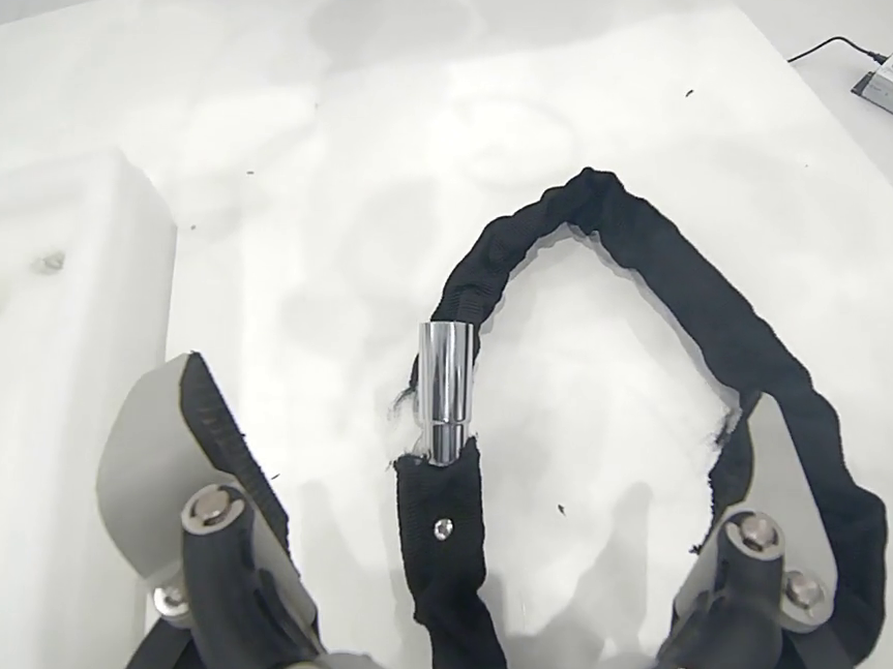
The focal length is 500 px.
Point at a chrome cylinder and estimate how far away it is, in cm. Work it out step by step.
Pixel: (445, 340)
Edges: (442, 465), (447, 322)
Size in the image = sqrt((447 - 442)**2 + (465 - 322)**2) = 143 px
Actual size ~ 4.9 cm
Depth = focal length * actual size / size in the image = 500 * 4.9 / 143 = 17.1 cm
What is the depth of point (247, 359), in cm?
21.8
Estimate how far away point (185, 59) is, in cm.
31.6
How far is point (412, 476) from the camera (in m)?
0.17
